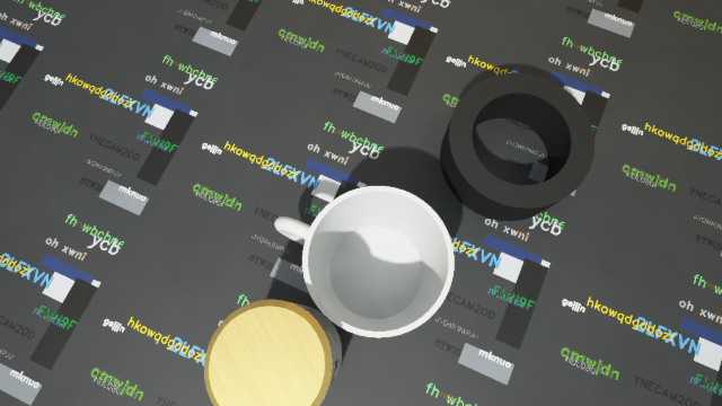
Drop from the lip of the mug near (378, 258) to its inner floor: 0.081 m
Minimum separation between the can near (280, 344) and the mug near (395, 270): 0.004 m
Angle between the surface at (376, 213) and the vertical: 8 degrees
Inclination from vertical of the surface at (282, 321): 90 degrees
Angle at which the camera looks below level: 76 degrees
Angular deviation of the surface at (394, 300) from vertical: 90 degrees
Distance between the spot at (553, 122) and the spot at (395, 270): 0.176 m
